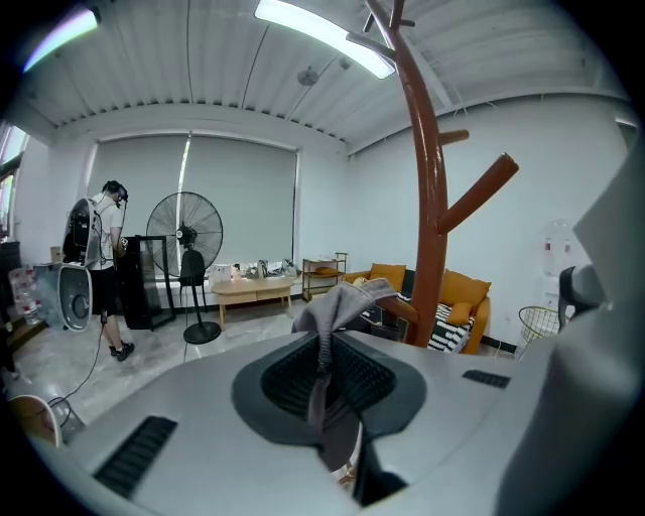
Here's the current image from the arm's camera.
The coat stand near (x=428, y=202) is at a depth of 0.5ft.
The vector from the surface at (x=323, y=119) to the coat stand near (x=428, y=202) has a length of 9.1ft.
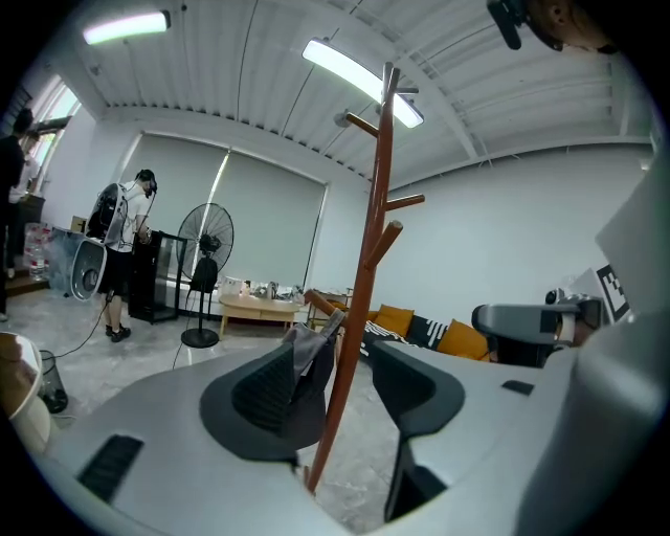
The surface at (x=382, y=193) is at a depth of 0.9ft.
The vector from the surface at (x=392, y=233) to the coat stand near (x=369, y=271) has a length of 0.3ft.
